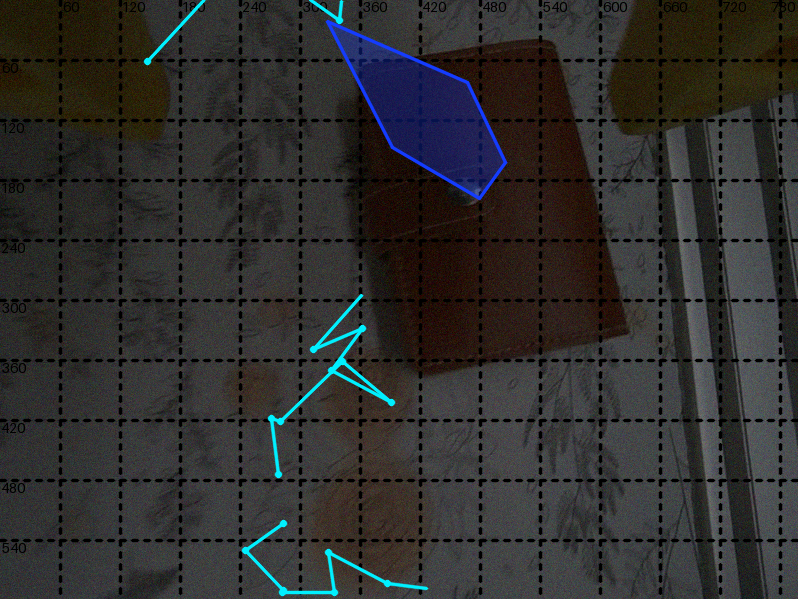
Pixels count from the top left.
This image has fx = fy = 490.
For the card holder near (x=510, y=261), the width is 3.0 inches.
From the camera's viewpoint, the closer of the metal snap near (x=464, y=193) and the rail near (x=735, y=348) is the metal snap.
